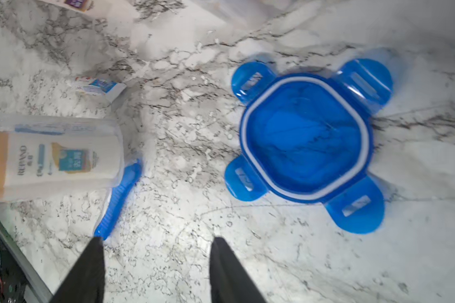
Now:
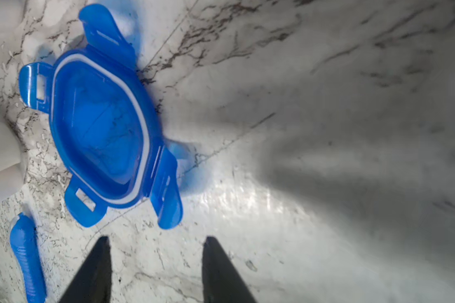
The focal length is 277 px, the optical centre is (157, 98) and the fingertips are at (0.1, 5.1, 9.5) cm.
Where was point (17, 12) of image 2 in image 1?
[255, 19]
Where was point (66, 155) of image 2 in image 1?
[244, 140]
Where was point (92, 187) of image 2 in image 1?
[264, 174]
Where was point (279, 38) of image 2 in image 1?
out of view
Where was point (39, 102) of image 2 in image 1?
[241, 92]
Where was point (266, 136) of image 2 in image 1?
out of view
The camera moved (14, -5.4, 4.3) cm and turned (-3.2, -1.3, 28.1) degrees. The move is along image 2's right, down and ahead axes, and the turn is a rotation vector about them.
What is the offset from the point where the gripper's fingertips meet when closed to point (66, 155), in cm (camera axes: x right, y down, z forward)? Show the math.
Same point in image 1: (244, 140)
Lens distortion: small
With the camera's turn undone = (244, 140) rotated by (3.2, 1.3, -28.1) degrees = (256, 78)
Parallax in x = 256 − 66 = 190 px
Pixels from centre = 256 − 157 = 99 px
Depth = (focal length × move right − pixels from centre × move ahead) ÷ parallax = (277 × 14 − 99 × 4.3) ÷ 190 = (3878 − 425.7) ÷ 190 = 3452.3 ÷ 190 = 18.2 cm
Right of the camera ≈ -6.0 cm
Down from the camera ≈ 3.5 cm
Offset = (right, down, depth) − fingertips = (-6.0, 3.5, 18.2) − (0.1, 5.1, 9.5) = (-6.1, -1.6, 8.7) cm
Between the fingers? no
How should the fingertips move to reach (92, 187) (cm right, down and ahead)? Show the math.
Same point in image 1: (264, 174)
Lens distortion: small
With the camera's turn undone = (264, 174) rotated by (3.2, 1.3, -28.1) degrees = (290, 98)
Parallax in x = 290 − 92 = 198 px
Pixels from centre = 290 − 157 = 133 px
Depth = (focal length × move right − pixels from centre × move ahead) ÷ parallax = (277 × 14 − 133 × 4.3) ÷ 198 = (3878 − 571.9) ÷ 198 = 3306.1 ÷ 198 = 16.7 cm
Right of the camera ≈ -4.0 cm
Down from the camera ≈ 5.1 cm
Offset = (right, down, depth) − fingertips = (-4.0, 5.1, 16.7) − (0.1, 5.1, 9.5) = (-4.1, 0.0, 7.2) cm
Between the fingers? no
